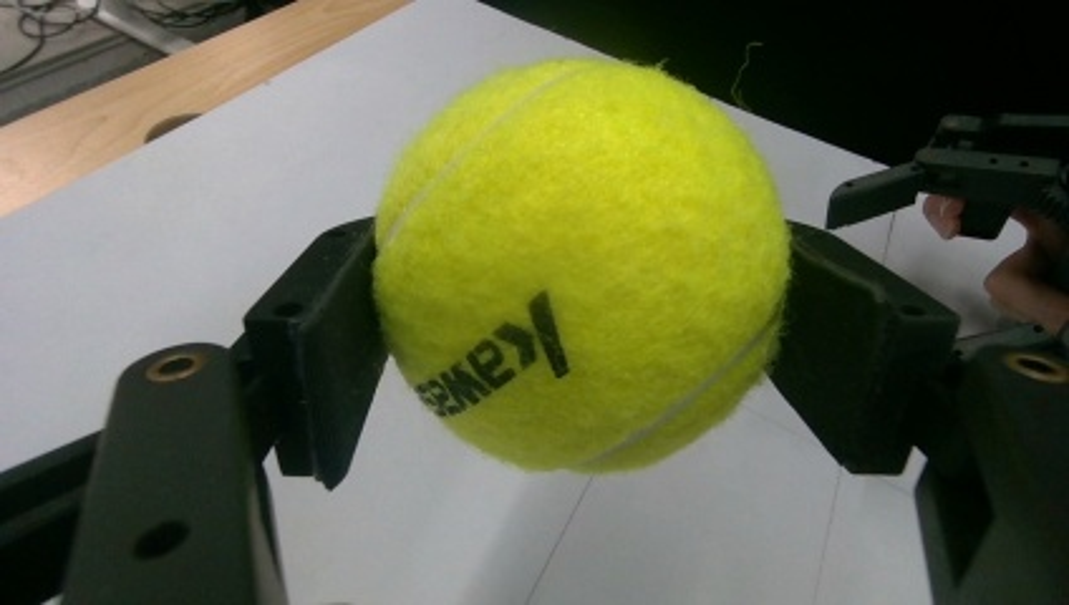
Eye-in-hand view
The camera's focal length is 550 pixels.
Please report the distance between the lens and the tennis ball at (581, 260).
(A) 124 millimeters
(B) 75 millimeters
(B) 75 millimeters
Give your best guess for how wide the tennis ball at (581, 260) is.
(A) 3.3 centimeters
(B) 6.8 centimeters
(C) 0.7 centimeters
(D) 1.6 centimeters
(B) 6.8 centimeters
